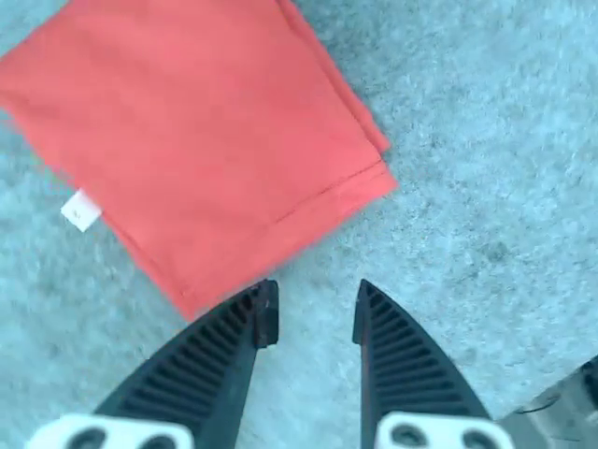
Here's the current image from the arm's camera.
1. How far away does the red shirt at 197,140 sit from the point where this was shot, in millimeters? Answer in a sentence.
In this image, the depth of the red shirt at 197,140 is roughly 208 millimeters.
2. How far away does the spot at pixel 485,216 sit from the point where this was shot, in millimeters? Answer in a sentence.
In this image, the depth of the spot at pixel 485,216 is roughly 256 millimeters.
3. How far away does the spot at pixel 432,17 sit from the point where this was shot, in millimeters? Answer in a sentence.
In this image, the depth of the spot at pixel 432,17 is roughly 233 millimeters.
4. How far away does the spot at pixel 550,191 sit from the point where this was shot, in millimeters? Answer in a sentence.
In this image, the depth of the spot at pixel 550,191 is roughly 256 millimeters.
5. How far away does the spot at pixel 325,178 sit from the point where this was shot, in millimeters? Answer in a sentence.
In this image, the depth of the spot at pixel 325,178 is roughly 221 millimeters.
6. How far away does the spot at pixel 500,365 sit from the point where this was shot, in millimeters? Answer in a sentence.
In this image, the depth of the spot at pixel 500,365 is roughly 276 millimeters.
